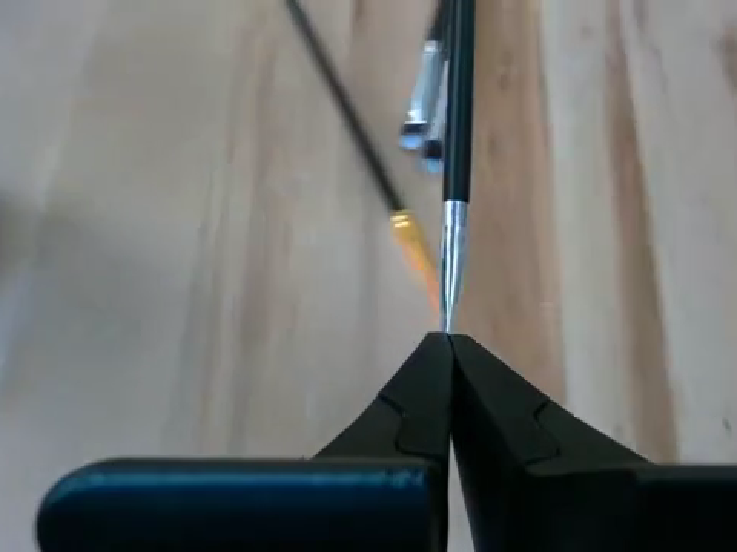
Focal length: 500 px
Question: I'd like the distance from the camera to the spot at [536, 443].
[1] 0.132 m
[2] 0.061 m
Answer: 2

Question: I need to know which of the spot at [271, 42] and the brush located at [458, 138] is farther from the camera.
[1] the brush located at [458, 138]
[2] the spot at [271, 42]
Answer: 2

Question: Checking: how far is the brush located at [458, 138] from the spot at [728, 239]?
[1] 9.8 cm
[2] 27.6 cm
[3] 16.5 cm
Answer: 3

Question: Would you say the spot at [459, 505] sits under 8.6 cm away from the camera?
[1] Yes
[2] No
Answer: 2

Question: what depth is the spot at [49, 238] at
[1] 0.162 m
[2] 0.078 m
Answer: 1

